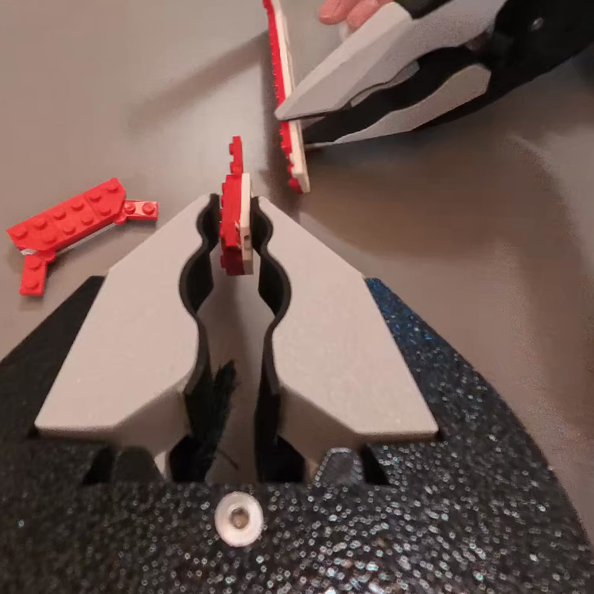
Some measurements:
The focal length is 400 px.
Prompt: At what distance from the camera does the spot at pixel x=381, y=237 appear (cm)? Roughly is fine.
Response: 20 cm.

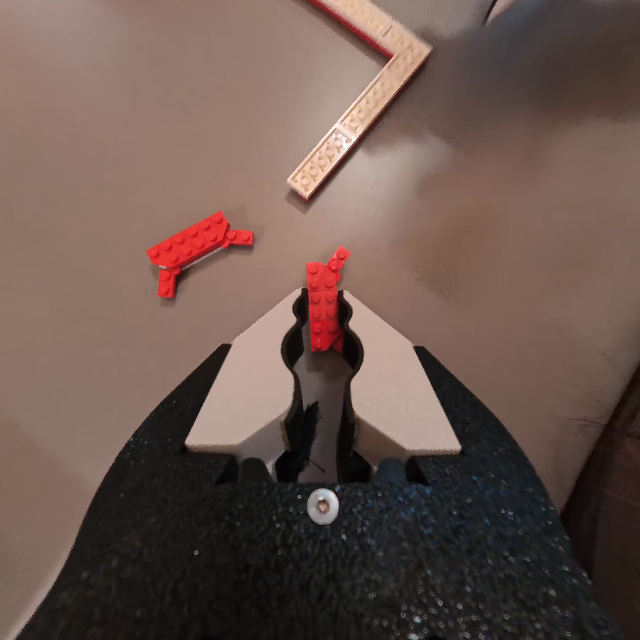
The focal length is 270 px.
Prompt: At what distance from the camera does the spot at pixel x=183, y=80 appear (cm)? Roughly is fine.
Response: 17 cm.

